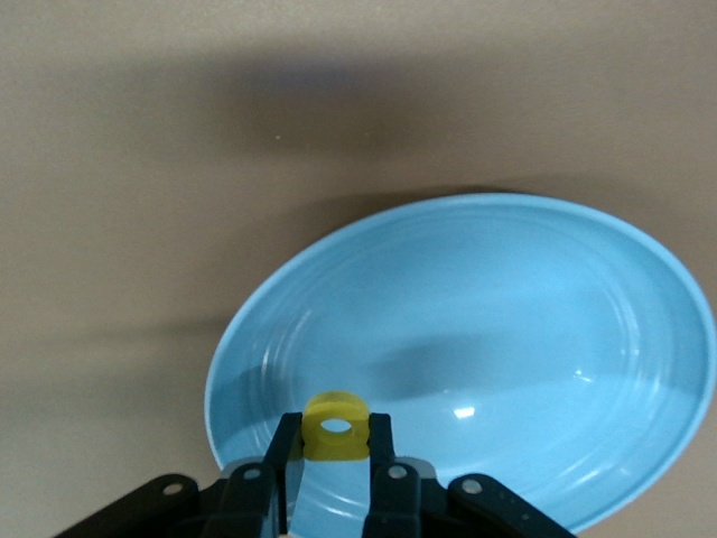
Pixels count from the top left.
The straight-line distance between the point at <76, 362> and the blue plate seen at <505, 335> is 178 millimeters.
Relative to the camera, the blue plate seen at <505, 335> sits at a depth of 174 millimeters.
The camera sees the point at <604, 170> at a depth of 149 millimeters.
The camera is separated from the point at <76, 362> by 181 millimeters.
